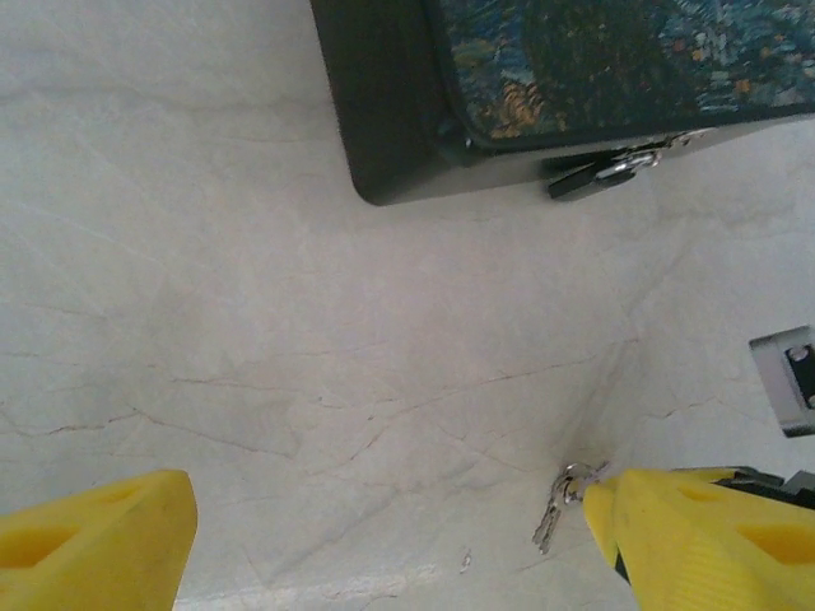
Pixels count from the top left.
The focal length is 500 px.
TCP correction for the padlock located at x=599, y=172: Right 9.3 cm and up 2.7 cm
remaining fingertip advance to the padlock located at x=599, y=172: 16.9 cm
